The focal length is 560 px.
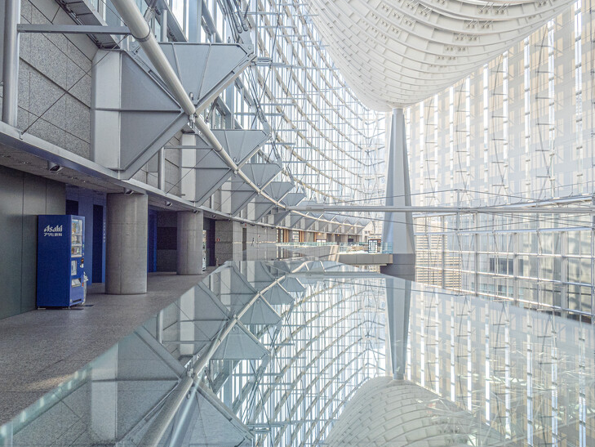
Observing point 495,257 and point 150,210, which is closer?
point 150,210

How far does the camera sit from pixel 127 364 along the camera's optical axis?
5110mm

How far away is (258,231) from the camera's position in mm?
38443

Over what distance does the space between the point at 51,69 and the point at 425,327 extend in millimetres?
7519

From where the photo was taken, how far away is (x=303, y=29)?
1937 inches

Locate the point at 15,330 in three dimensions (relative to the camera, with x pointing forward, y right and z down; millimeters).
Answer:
(8939, -4298, 1636)

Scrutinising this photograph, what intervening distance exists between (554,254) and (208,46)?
1814cm

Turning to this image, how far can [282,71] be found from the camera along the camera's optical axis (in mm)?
38046

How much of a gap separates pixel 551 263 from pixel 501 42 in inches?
412

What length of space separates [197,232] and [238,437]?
1829cm

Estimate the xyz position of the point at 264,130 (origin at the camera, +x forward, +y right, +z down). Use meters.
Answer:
(20.62, -1.17, -3.40)

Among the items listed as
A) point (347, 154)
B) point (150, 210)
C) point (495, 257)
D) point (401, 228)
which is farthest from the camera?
point (347, 154)

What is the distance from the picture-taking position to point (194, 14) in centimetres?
1755

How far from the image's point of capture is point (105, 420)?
3.56 metres

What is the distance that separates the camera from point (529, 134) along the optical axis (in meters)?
27.4

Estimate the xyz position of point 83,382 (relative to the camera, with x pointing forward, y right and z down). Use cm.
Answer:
(449, -165, 123)

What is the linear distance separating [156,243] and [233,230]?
4310 mm

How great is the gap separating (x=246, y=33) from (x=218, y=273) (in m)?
7.67

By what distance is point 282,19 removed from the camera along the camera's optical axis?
125 feet

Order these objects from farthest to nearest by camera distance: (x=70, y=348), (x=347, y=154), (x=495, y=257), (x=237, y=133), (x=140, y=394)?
1. (x=347, y=154)
2. (x=495, y=257)
3. (x=237, y=133)
4. (x=70, y=348)
5. (x=140, y=394)

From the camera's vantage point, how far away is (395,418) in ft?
11.4

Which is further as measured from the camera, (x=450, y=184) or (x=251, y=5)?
(x=450, y=184)

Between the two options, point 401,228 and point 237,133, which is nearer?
point 237,133
